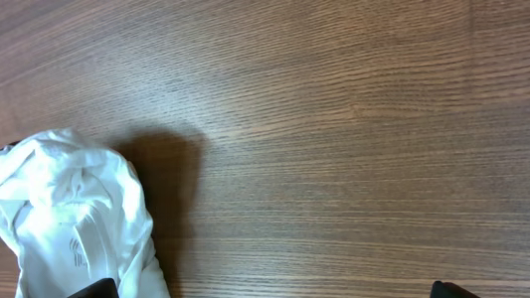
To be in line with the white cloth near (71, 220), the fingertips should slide 15.8 centimeters left.
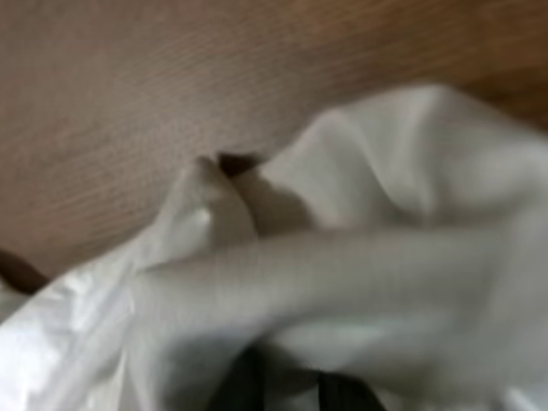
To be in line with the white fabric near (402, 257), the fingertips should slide 2.0 centimeters right.
